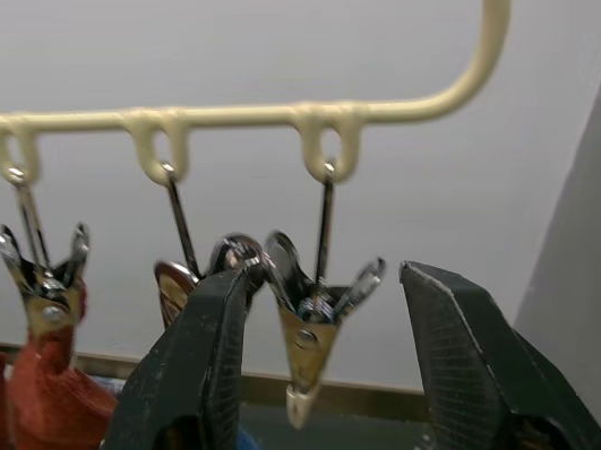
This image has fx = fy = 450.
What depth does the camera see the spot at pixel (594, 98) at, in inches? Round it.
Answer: 27
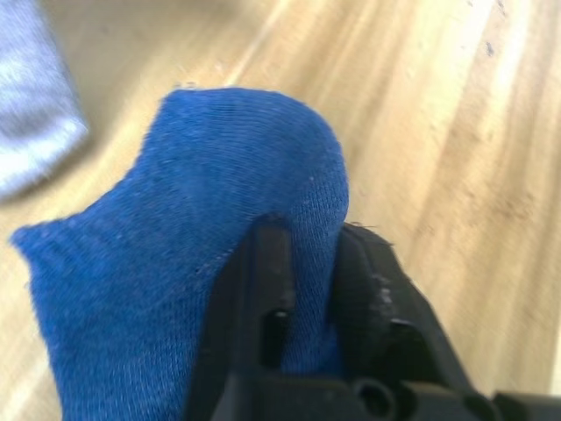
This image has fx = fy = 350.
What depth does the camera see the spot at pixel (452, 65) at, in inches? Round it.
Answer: 8
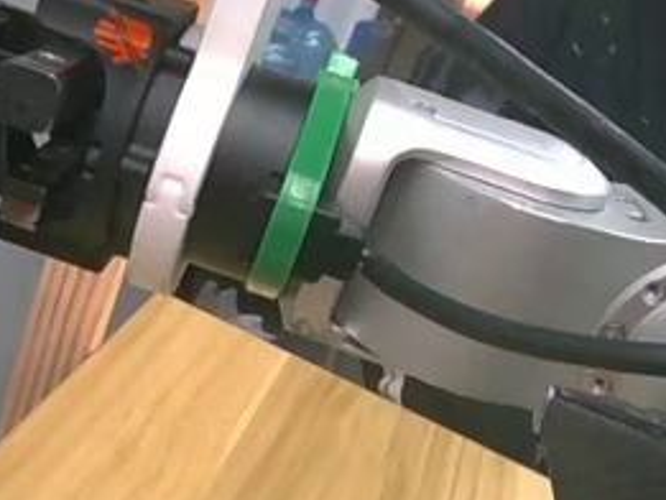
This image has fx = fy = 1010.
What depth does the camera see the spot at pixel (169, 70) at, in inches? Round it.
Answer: 8
